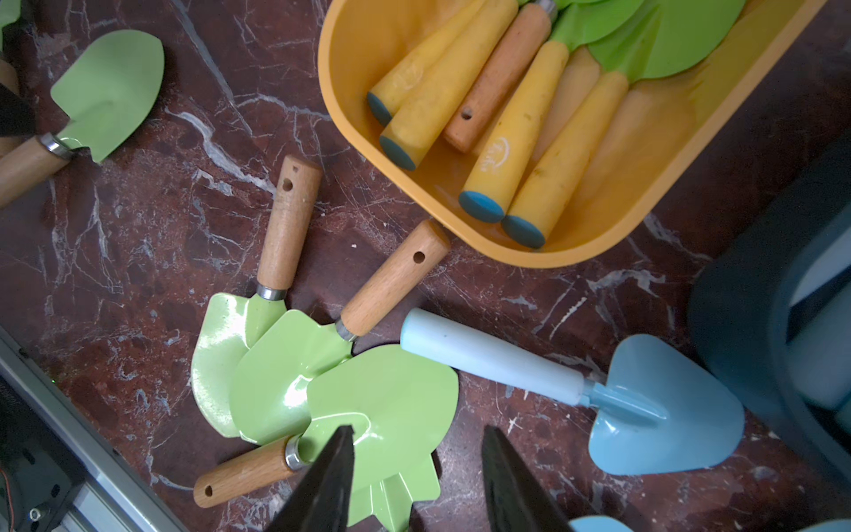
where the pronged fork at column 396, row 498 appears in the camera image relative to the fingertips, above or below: Below
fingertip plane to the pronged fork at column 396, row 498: 5.0 centimetres
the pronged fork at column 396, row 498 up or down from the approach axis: Down
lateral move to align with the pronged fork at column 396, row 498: Left by 1.5 centimetres
